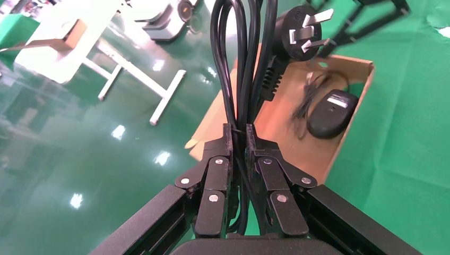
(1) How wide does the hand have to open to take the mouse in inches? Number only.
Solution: 2.5
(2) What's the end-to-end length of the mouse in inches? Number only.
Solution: 3.7
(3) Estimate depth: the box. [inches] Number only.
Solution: 15.9
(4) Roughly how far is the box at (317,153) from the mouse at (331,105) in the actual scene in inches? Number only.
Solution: 3.5
